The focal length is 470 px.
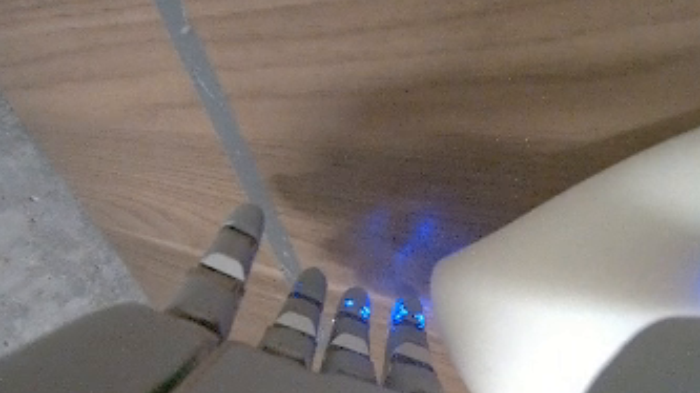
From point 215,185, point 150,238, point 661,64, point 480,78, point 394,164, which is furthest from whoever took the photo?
point 150,238

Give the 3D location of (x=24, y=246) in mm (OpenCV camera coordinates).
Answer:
(-240, 38, 377)

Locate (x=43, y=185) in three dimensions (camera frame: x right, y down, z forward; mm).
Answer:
(-227, -4, 383)

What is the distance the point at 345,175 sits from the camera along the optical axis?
0.19 m

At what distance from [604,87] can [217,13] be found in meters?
0.14

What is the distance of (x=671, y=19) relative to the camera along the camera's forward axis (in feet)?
0.33

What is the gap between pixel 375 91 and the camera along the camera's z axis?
0.530ft

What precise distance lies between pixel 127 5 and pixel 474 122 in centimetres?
16.2

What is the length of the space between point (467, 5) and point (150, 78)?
0.17 m

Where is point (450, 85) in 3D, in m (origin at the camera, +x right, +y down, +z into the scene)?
(0.031, -0.030, 0.142)

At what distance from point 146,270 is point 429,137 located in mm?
318

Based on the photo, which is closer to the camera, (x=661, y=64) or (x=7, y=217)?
(x=661, y=64)

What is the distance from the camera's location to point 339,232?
21.4cm

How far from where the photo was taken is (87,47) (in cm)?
26.2

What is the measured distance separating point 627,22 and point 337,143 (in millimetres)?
106

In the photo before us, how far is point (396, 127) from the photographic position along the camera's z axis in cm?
16.3

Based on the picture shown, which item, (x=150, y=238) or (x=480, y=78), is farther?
(x=150, y=238)

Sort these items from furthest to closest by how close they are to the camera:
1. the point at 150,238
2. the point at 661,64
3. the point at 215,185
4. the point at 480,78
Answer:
1. the point at 150,238
2. the point at 215,185
3. the point at 480,78
4. the point at 661,64

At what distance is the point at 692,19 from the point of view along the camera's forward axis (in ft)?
0.32

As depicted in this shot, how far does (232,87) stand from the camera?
0.21m

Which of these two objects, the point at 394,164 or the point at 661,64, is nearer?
the point at 661,64

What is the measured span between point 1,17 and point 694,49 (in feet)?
1.12

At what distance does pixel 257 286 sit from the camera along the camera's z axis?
0.29 m
